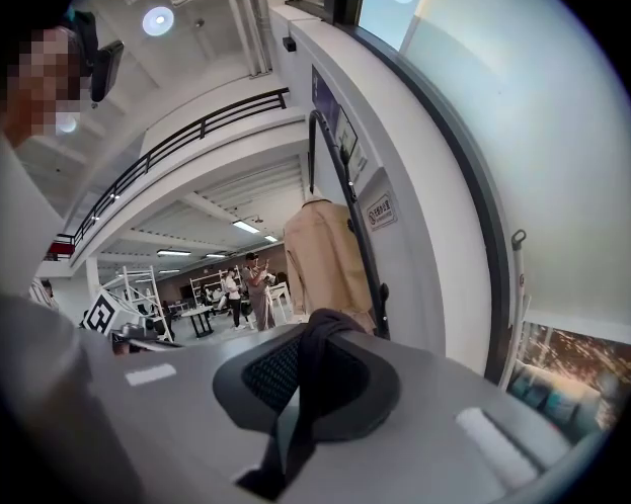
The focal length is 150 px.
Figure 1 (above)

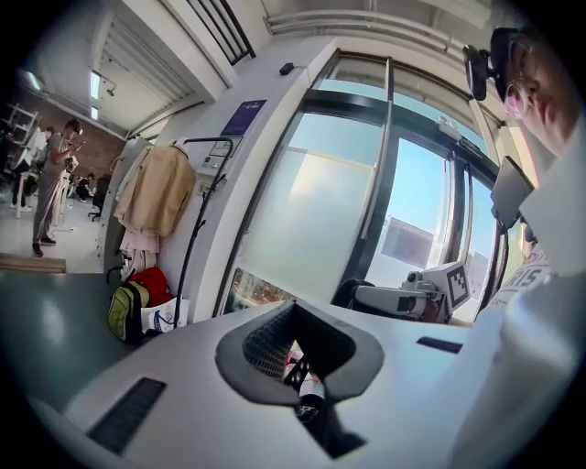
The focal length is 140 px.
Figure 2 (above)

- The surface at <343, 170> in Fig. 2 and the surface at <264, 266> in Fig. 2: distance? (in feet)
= 3.9
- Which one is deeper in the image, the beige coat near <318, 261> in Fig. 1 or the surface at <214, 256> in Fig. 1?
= surface at <214, 256> in Fig. 1
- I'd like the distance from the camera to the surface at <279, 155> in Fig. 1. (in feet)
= 5.9
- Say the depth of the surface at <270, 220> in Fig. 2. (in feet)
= 4.3
